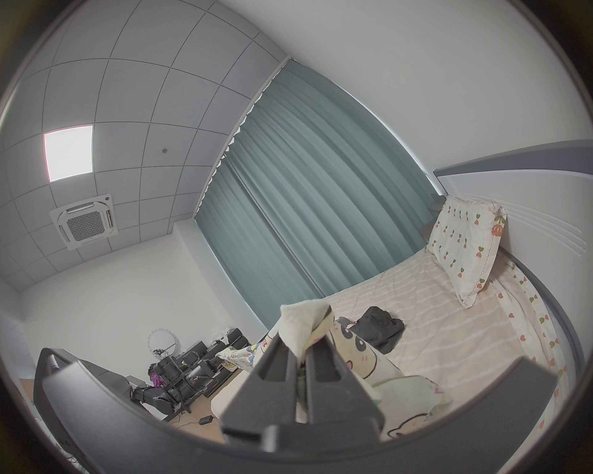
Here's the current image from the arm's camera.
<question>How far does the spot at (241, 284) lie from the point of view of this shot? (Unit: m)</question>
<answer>Approximately 2.80 m.</answer>
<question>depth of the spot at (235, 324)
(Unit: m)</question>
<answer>Approximately 2.55 m.</answer>
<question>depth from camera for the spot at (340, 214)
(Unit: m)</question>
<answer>Approximately 1.61 m.</answer>
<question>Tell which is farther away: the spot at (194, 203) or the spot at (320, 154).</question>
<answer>The spot at (194, 203).</answer>
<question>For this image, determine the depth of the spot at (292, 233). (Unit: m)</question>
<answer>Approximately 1.96 m.</answer>
